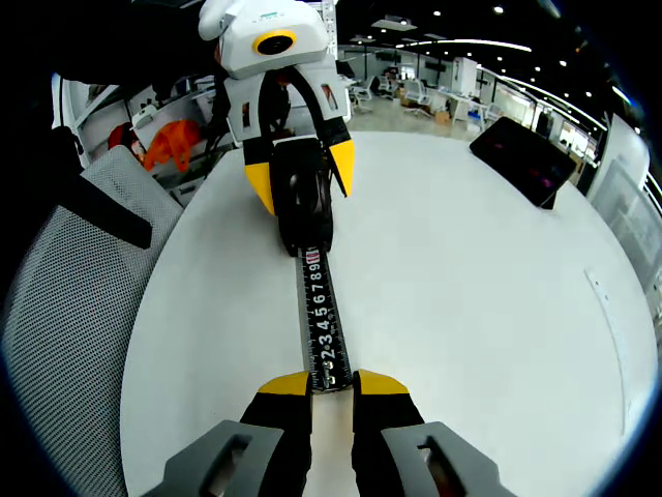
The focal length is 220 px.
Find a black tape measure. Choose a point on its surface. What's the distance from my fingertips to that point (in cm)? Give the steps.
Where the fingertips would meet: pixel (339, 363), depth ≈ 12.5 cm
Black tape measure: pixel (327, 352), depth ≈ 12.5 cm
Ahead = object depth - fingertip depth = 12.5 - 12.5 = 0.0 cm
Right of the fingertips ≈ -0.7 cm
Down from the fingertips ≈ -0.8 cm
Straight-line distance = √(ahead² + right² + down²) = √(0.0² + (-0.7)² + (-0.8)²) = 1.1 cm
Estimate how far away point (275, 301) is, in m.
0.17
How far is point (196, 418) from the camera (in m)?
0.10
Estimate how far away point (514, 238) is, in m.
0.20
